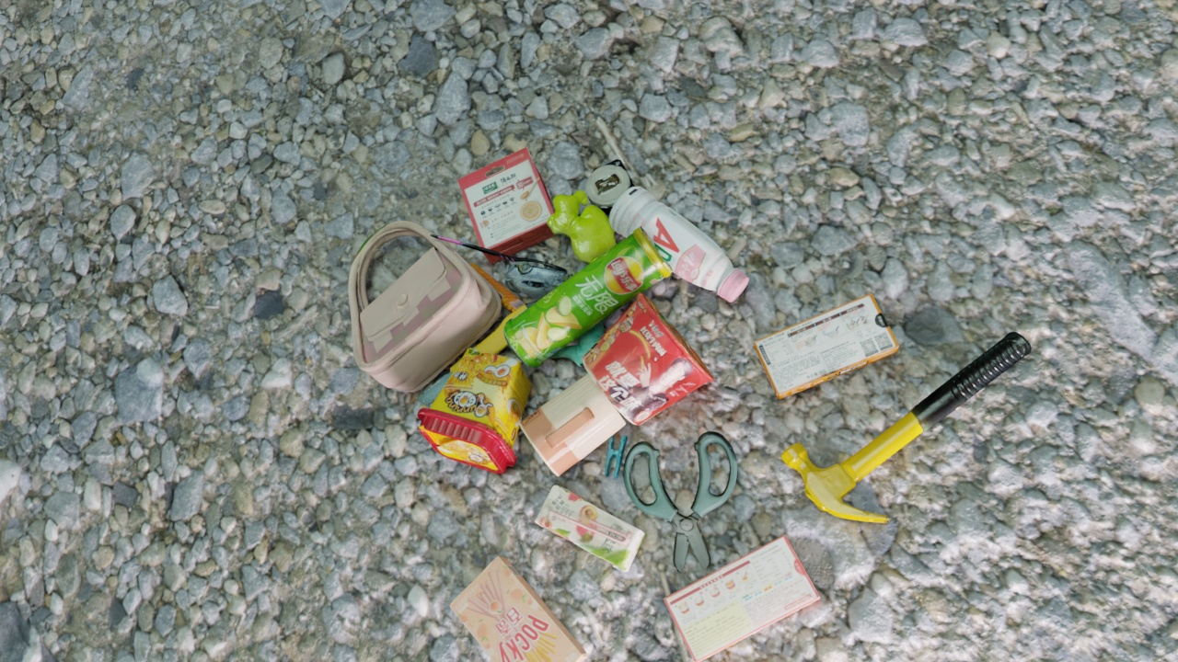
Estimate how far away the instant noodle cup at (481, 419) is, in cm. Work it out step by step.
Edges: (489, 353), (466, 464)
True size ≈ 14.3 cm
Size in pixels = √((489 - 466)² + (464 - 353)²) = 113 px
Focal length ≈ 840 px
Depth = focal length · true size / size in pixels = 840 · 14.3 / 113 = 106.3 cm
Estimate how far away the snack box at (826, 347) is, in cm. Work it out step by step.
Edges: (765, 371), (886, 322)
True size ≈ 15.7 cm
Size in pixels = √((886 - 765)² + (371 - 322)²) = 131 px
Depth = focal length · true size / size in pixels = 840 · 15.7 / 131 = 100.7 cm
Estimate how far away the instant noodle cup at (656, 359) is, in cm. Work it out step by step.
Edges: (637, 296), (705, 384)
True size ≈ 13.4 cm
Size in pixels = √((705 - 637)² + (384 - 296)²) = 111 px
Depth = focal length · true size / size in pixels = 840 · 13.4 / 111 = 101.4 cm
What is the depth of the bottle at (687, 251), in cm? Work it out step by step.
Edges: (616, 200), (742, 292)
True size ≈ 20.2 cm
Size in pixels = √((742 - 616)² + (292 - 200)²) = 156 px
Depth = focal length · true size / size in pixels = 840 · 20.2 / 156 = 108.8 cm
